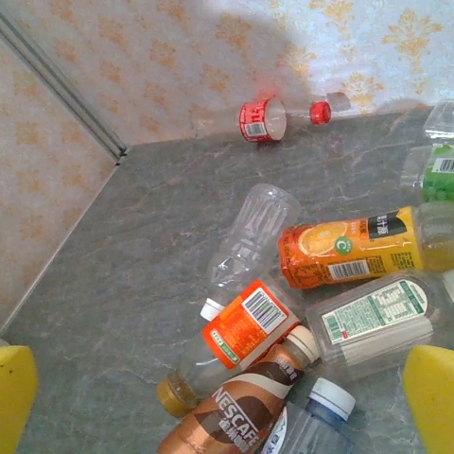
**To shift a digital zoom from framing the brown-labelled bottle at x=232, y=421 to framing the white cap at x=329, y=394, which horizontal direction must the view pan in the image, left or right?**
Right

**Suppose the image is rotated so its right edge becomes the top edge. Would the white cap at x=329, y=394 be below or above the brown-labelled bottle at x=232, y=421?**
Above

